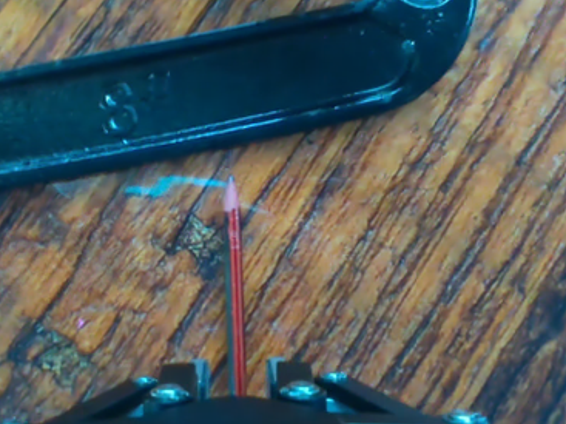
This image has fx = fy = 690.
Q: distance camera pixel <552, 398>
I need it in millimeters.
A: 292 mm.
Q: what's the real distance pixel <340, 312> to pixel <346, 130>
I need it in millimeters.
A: 75 mm.
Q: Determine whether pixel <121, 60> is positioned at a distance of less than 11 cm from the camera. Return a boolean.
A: False
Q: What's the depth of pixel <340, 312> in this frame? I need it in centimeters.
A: 29.1 cm.
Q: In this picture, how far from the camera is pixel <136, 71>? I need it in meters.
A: 0.276 m.
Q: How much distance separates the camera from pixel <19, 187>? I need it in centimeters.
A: 28.7 cm.
